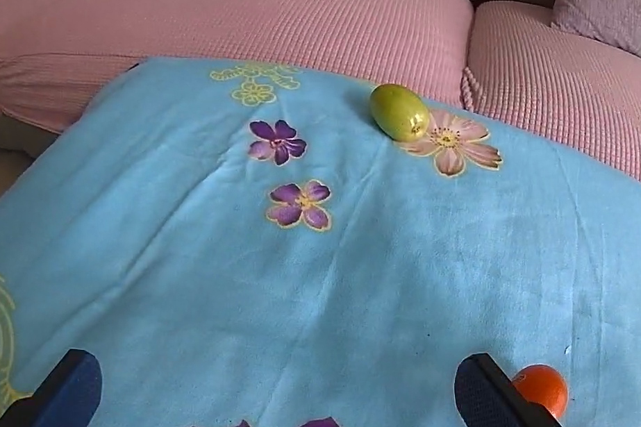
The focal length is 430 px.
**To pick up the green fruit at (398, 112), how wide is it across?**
0.051 meters.

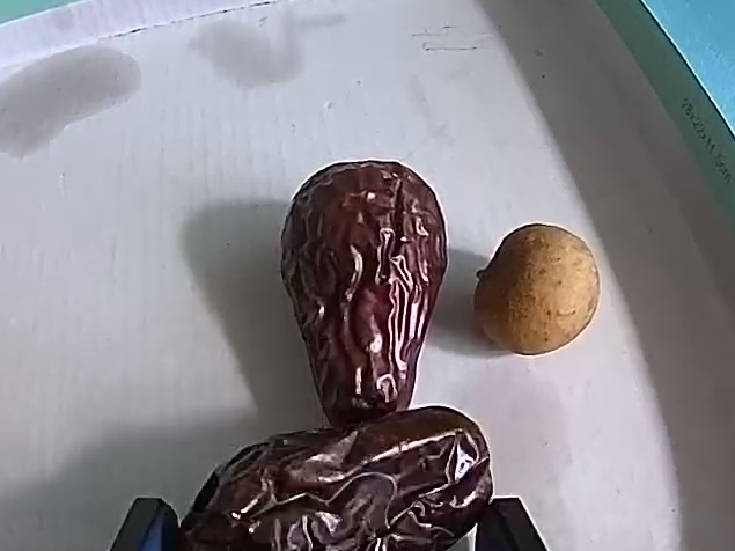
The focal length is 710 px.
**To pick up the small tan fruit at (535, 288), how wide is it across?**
0.026 meters.

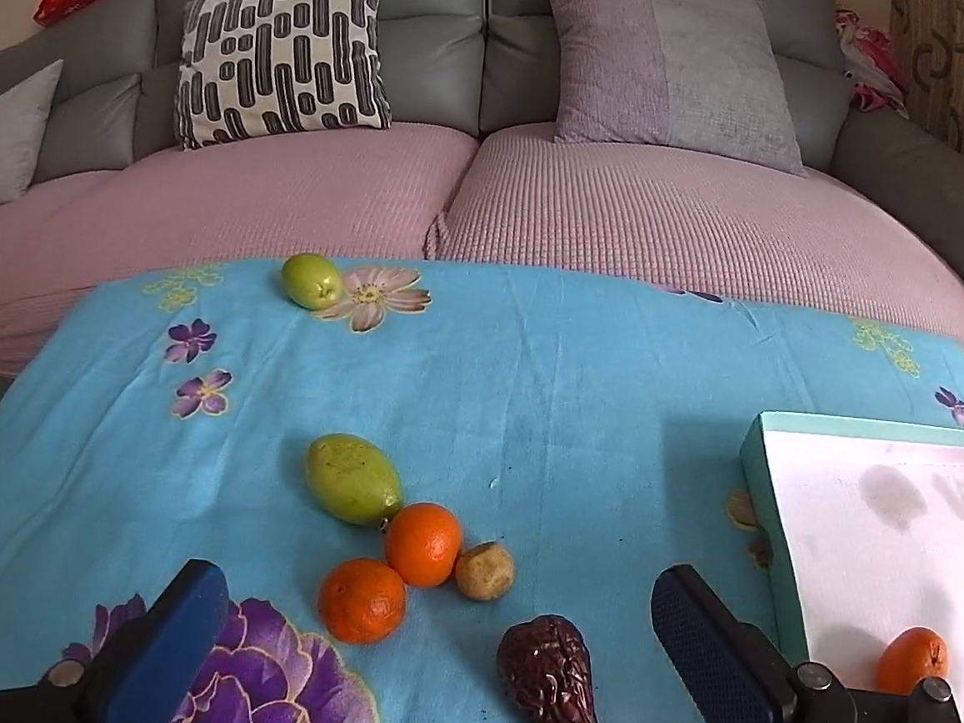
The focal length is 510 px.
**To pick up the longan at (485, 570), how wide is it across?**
0.025 meters.

